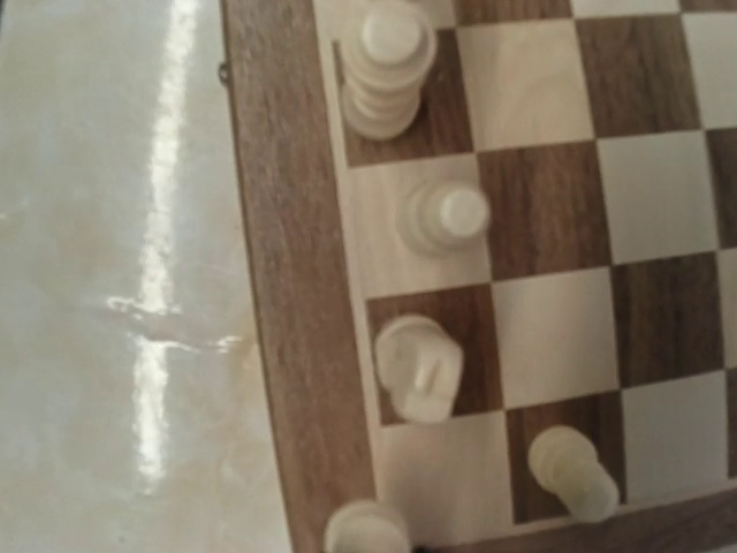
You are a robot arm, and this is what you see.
[request] Tell me the distance from the camera to the surface at (70, 426).
(a) 0.101 meters
(b) 0.063 meters
(c) 0.161 meters
(d) 0.040 meters
[reply] c
[request] how far away is the surface at (275, 350) from the camera in this shot
(a) 0.136 meters
(b) 0.062 meters
[reply] a
[request] For this image, determine the depth of the surface at (548, 322).
(a) 0.135 meters
(b) 0.079 meters
(c) 0.047 meters
[reply] a
[request] Find the depth of the surface at (600, 205).
(a) 0.061 meters
(b) 0.134 meters
(c) 0.028 meters
[reply] b
[request] Give me the range from the camera to the surface at (562, 461).
(a) 0.240 meters
(b) 0.125 meters
(c) 0.461 meters
[reply] b
[request] distance from camera to the surface at (326, 377)?
(a) 0.472 meters
(b) 0.253 meters
(c) 0.136 meters
[reply] c
